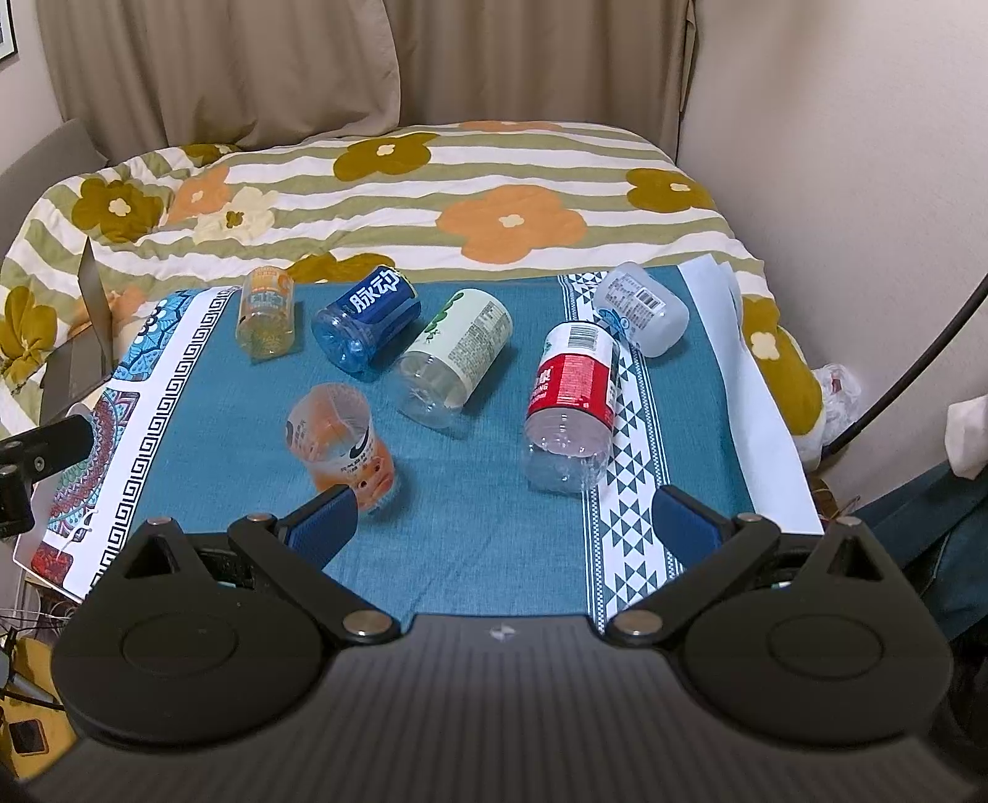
Input: Which sits in front relative to the camera, the teal cloth at [468, 539] or the blue bottle?
(A) the blue bottle
(B) the teal cloth
Output: B
Input: What does the blue bottle measure across?
(A) 3.1 centimetres
(B) 5.6 centimetres
Output: B
Input: Tell me the distance between the camera and the barcode label at [581, 335].
(A) 17.5 centimetres
(B) 35.1 centimetres
Output: B
Input: If you measured straight from the teal cloth at [468, 539] to the barcode label at [581, 335] with a ruler, what would you get?
(A) 17.4 centimetres
(B) 34.9 centimetres
Output: A
